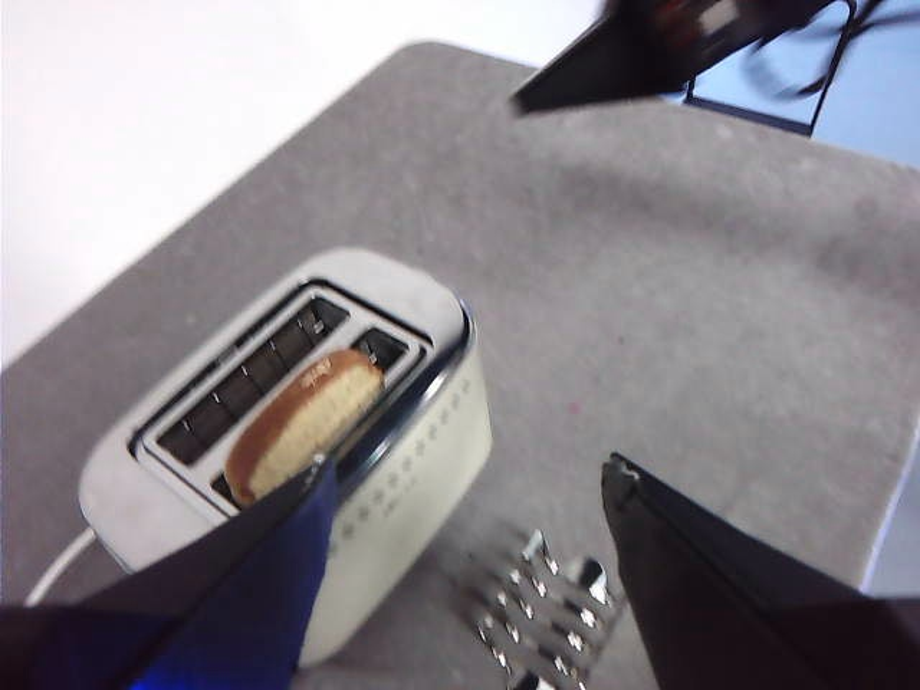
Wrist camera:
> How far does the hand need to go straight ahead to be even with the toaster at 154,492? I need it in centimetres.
21.2
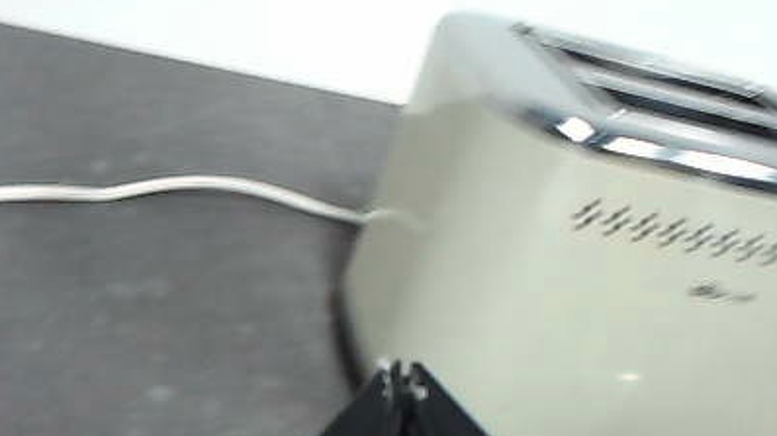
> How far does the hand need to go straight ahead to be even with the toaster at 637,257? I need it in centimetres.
22.4
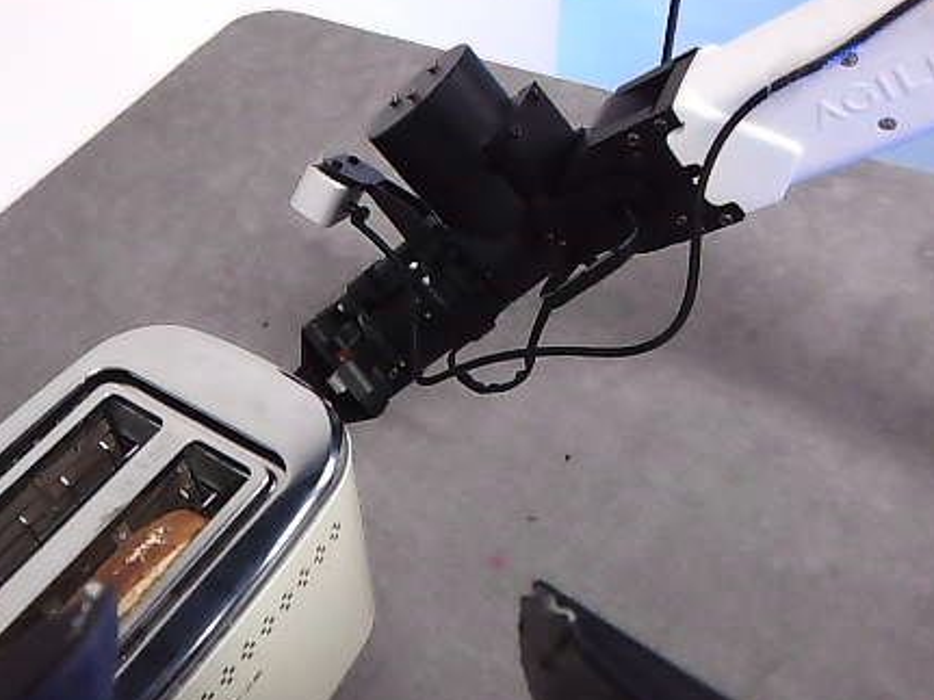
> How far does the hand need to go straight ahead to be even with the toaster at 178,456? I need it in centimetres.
29.4
